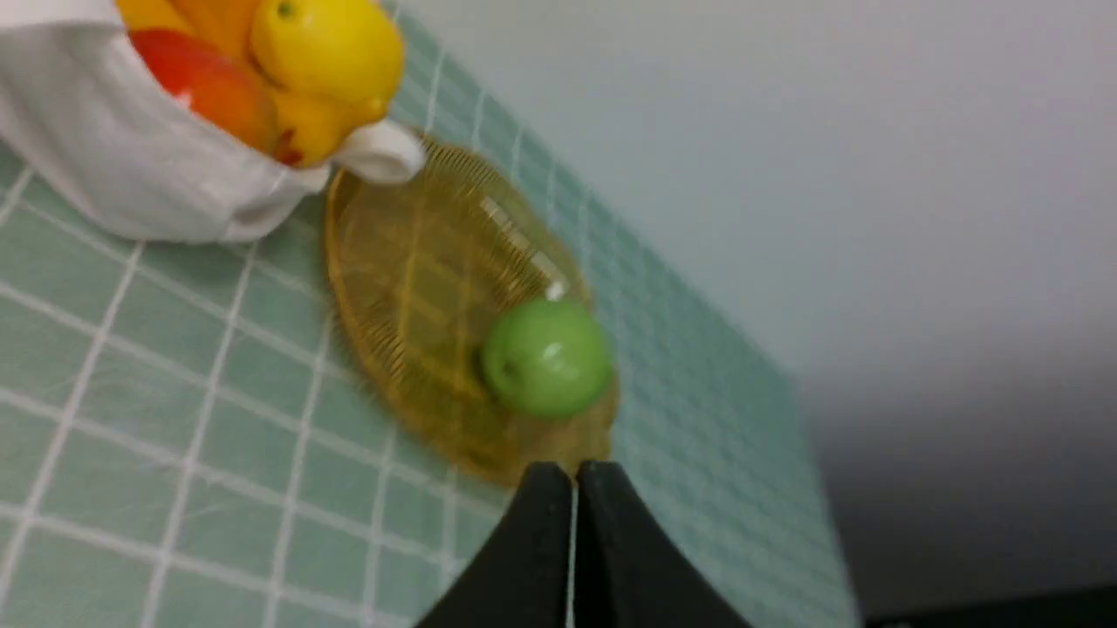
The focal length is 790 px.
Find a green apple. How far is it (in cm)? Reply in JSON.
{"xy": [546, 358], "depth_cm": 39.5}
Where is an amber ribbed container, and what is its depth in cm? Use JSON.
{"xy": [410, 289], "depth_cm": 40.7}
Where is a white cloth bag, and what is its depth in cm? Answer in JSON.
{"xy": [131, 166], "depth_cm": 27.2}
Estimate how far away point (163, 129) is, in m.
0.269
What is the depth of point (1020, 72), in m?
0.602
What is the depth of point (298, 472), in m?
0.323
